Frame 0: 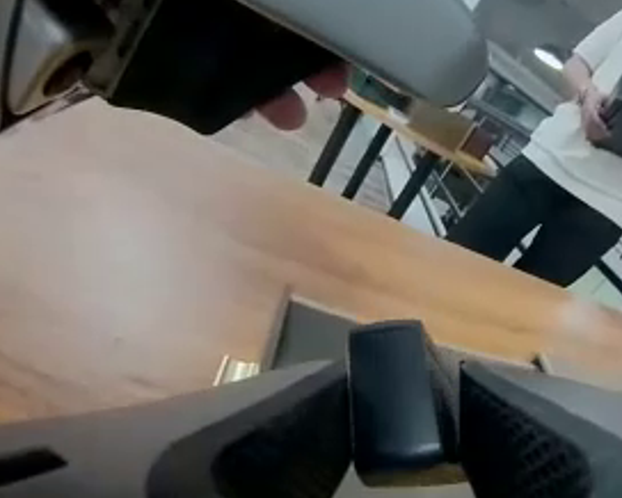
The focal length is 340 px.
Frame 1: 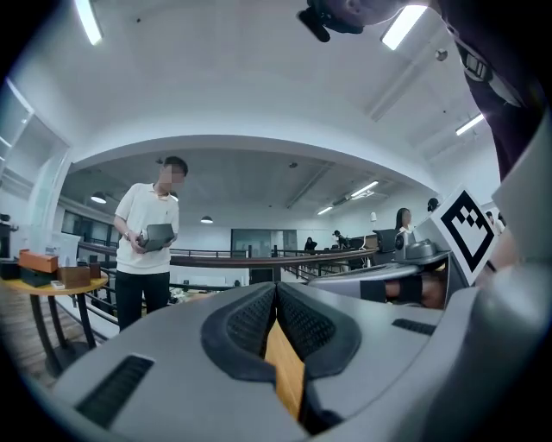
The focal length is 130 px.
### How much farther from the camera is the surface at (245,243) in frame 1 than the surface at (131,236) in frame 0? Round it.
631 cm

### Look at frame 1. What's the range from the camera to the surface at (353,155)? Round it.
approximately 156 cm

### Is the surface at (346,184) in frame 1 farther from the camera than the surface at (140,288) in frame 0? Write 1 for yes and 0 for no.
1

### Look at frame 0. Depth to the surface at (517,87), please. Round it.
approximately 472 cm

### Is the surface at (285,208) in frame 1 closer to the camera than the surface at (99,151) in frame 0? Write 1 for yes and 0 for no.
0

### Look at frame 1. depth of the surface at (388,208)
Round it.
approximately 456 cm

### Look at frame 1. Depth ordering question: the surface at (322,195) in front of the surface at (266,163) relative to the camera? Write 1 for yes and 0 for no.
0

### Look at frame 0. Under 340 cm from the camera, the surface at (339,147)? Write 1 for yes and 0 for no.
1

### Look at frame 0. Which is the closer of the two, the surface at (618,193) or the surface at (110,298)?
the surface at (110,298)

